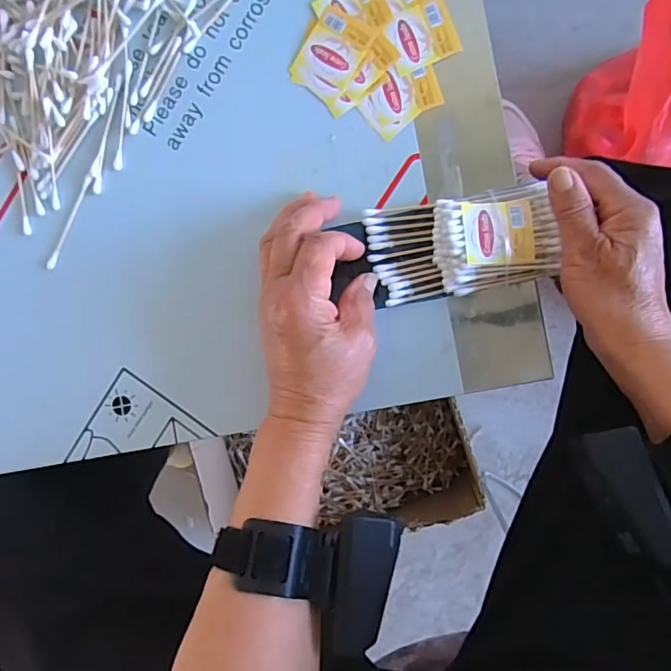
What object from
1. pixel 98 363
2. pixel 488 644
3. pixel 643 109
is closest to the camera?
pixel 488 644

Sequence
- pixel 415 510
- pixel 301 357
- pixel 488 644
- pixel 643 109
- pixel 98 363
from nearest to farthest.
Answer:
pixel 301 357 → pixel 488 644 → pixel 98 363 → pixel 643 109 → pixel 415 510

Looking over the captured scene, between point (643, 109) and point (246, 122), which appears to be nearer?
point (246, 122)

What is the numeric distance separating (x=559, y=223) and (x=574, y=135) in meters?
0.47

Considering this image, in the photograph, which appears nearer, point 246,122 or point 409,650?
point 246,122

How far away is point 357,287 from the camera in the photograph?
337mm

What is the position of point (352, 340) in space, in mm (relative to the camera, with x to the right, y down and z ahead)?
(10, 3, 305)

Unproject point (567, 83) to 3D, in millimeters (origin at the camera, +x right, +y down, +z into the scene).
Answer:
(338, -366, 779)

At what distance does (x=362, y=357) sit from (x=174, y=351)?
14.4cm

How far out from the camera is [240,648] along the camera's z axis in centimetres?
25.5

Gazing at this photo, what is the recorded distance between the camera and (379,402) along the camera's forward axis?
1.198ft

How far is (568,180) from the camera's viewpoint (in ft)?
1.04

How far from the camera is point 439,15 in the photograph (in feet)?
1.13

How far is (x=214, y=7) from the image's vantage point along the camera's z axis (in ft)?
1.18

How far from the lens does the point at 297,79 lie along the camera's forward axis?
1.169 feet

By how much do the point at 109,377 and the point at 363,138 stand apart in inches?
9.57

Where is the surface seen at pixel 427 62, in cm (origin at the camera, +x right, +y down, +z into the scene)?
(6.0, -17.7, 34.7)

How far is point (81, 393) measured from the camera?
0.38 m

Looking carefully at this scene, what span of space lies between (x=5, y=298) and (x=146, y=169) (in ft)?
0.46

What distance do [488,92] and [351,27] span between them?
9.9 centimetres

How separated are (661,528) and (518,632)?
0.12 metres

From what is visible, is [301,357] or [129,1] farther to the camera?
[129,1]

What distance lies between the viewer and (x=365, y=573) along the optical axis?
27.8cm
